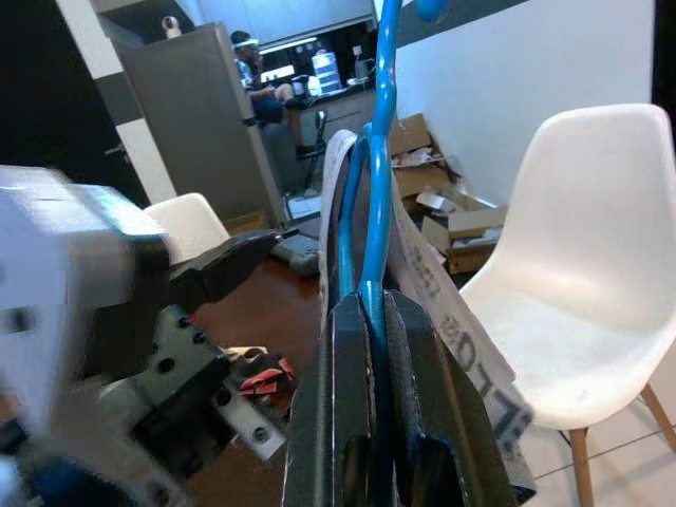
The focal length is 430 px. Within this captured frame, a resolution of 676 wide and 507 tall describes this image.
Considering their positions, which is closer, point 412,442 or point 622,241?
point 412,442

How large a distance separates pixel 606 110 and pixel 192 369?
36.33 inches

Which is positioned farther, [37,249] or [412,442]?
[37,249]

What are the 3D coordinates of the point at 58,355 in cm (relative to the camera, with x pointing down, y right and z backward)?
(2.6, -6.6, -10.1)

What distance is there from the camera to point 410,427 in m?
0.07

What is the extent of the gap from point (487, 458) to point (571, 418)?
0.73m

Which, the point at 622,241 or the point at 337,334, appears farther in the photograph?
the point at 622,241

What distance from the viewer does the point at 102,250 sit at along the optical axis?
10.2 cm

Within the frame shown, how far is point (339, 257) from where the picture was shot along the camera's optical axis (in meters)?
0.13

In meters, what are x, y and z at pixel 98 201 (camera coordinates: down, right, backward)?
(-0.013, -0.067, -0.120)

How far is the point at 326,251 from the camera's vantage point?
134 mm

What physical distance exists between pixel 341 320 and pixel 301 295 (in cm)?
55.1

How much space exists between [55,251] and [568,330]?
89.0cm

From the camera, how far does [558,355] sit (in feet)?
2.54

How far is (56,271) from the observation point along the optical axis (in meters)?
0.10

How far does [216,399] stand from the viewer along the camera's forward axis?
0.556 feet

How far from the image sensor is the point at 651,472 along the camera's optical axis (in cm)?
85.9

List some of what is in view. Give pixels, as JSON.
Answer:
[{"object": "blue plastic hanger", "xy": [375, 210]}]
